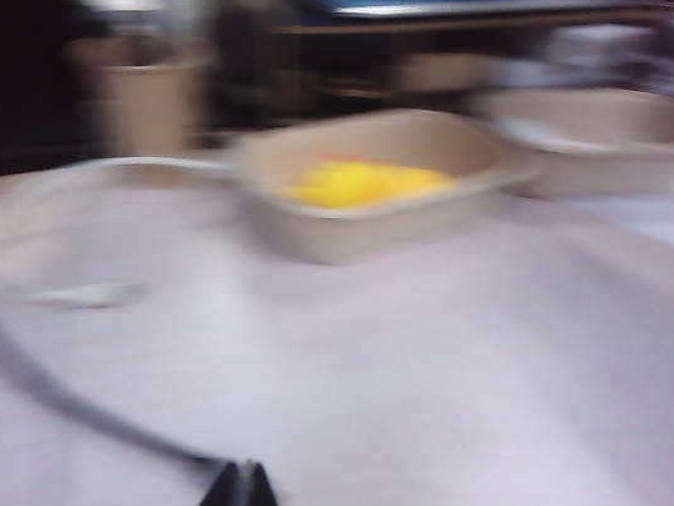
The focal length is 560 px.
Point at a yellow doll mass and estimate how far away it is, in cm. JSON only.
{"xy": [359, 182], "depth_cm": 36.7}
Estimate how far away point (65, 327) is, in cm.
29.4
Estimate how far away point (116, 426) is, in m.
0.246
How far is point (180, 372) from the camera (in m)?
0.274
